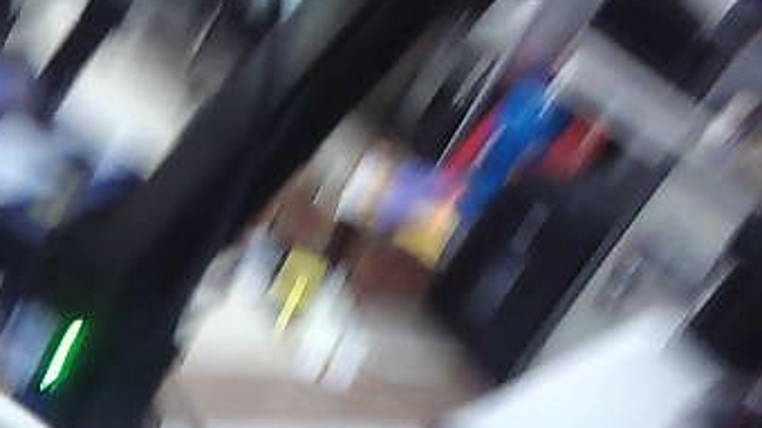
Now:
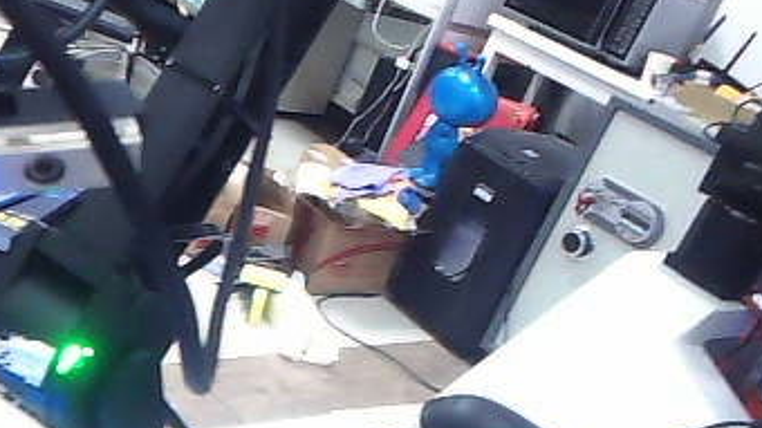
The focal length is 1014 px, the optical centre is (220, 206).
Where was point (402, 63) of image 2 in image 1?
[466, 87]
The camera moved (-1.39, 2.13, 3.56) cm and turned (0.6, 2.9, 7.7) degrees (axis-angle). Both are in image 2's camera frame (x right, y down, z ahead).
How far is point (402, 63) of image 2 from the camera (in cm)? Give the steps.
In image 1: (466, 87)
Lens distortion: small
Without the rotation = (466, 87) rotated by (-0.6, -2.9, -7.7) degrees = (395, 71)
Shift in y = 71 - 63 = 8 px, too small to triangulate
Depth ≈ 326.0 cm
